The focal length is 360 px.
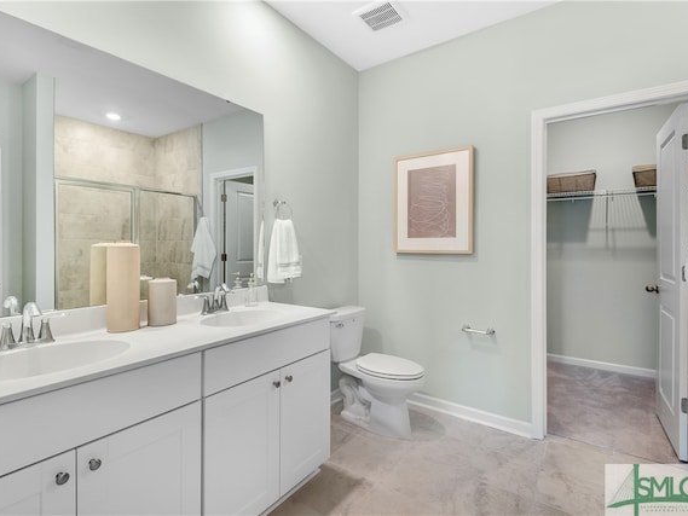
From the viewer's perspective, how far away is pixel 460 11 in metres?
2.27

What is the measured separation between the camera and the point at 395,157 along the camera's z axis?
282 cm

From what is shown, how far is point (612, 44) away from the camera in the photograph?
2.03 m

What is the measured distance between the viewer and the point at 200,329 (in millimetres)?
1497

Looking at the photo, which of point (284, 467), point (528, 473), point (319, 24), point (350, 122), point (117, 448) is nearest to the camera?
point (117, 448)

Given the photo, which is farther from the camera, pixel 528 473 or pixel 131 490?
pixel 528 473

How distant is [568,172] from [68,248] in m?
3.98

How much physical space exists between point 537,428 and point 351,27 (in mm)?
2848

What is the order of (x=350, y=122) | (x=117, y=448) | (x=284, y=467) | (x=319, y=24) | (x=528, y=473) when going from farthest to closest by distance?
1. (x=350, y=122)
2. (x=319, y=24)
3. (x=528, y=473)
4. (x=284, y=467)
5. (x=117, y=448)

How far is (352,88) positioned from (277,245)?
1.57m

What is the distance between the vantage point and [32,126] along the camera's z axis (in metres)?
1.31

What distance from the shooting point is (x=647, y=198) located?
324 cm

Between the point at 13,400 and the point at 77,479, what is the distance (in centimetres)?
29

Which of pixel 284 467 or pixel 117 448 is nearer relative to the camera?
pixel 117 448

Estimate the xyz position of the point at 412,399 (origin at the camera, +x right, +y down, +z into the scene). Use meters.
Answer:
(0.53, 1.09, 2.80)

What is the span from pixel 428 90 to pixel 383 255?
1276 millimetres

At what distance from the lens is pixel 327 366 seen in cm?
188

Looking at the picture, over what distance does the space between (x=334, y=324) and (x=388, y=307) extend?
60 cm

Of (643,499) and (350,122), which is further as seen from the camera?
(350,122)

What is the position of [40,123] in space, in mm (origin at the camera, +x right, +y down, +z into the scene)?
(-1120, -496, 1336)

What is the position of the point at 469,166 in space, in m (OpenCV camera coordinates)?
(0.85, -0.62, 2.46)

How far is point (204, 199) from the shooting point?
1882 millimetres

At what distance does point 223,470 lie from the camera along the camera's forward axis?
52.8 inches
